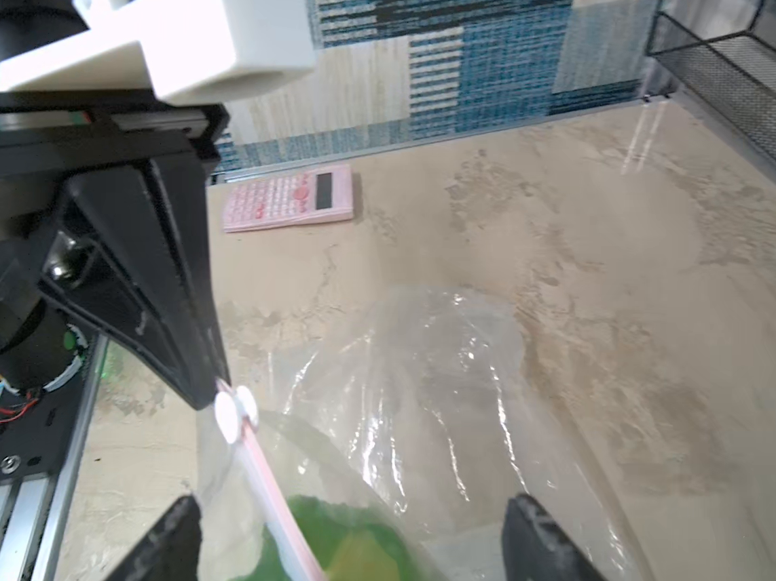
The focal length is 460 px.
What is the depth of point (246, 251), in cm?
50.8
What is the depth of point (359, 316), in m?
0.434
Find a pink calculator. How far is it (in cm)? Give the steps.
Location: (293, 198)
Edges: (225, 205), (354, 190)
Size in the image = sqrt((354 - 225)^2 + (205 - 190)^2) = 130 px
True size ≈ 15.7 cm
Distance from the camera = focal length * true size / size in the image = 460 * 15.7 / 130 = 55.6 cm
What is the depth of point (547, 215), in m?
0.495
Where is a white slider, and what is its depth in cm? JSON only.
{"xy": [233, 413], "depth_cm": 15.3}
